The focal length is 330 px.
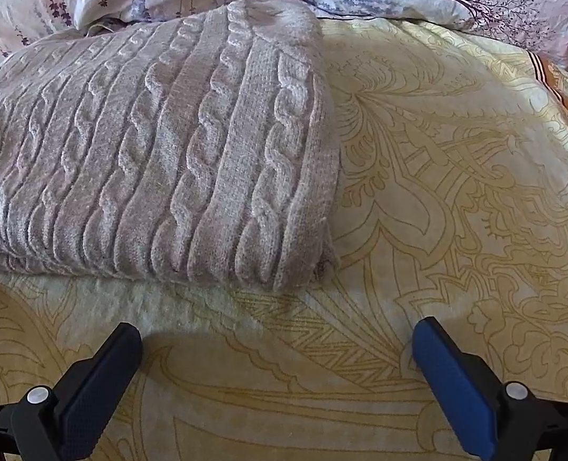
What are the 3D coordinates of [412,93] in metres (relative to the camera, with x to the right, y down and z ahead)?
(0.089, -0.095, 0.200)

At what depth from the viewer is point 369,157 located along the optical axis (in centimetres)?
16.0

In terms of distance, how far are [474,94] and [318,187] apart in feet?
0.668

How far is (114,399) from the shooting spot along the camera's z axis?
0.079 meters

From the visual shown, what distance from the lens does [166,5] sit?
9.98 inches

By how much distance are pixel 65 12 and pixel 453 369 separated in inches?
16.42

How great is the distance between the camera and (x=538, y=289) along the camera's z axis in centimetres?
11.4

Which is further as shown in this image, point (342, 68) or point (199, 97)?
point (342, 68)

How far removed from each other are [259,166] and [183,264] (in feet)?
0.121

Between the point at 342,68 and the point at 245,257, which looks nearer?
the point at 245,257

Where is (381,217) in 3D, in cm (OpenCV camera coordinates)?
(4.2, -0.6, 13.7)

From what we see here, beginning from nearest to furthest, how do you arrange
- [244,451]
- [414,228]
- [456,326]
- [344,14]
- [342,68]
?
[244,451] → [456,326] → [414,228] → [342,68] → [344,14]

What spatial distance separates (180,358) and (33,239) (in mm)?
68

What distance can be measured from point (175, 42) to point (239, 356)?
14.4 cm

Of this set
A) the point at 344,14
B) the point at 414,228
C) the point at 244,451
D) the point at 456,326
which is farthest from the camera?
the point at 344,14

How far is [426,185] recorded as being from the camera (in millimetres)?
149

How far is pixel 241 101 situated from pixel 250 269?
62 mm

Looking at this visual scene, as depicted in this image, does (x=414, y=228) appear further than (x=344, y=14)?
No

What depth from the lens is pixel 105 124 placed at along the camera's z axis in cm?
10.7

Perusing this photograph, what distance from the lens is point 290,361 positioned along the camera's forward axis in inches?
4.05

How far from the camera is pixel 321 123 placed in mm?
106

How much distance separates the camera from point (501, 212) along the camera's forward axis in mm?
140

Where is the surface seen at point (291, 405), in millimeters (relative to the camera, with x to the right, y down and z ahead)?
(3, 56, 94)
